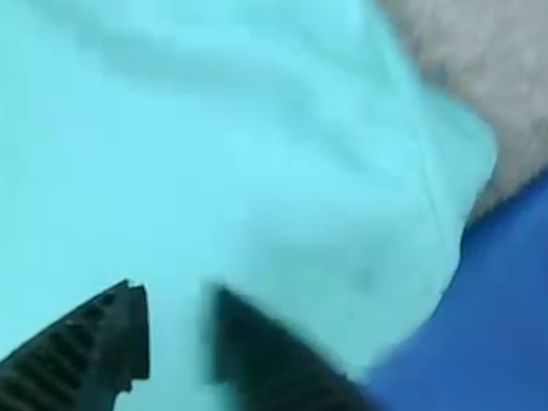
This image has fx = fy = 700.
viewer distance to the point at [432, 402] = 8.0 inches
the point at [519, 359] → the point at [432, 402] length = 1.0 inches
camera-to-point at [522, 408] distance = 8.1 inches
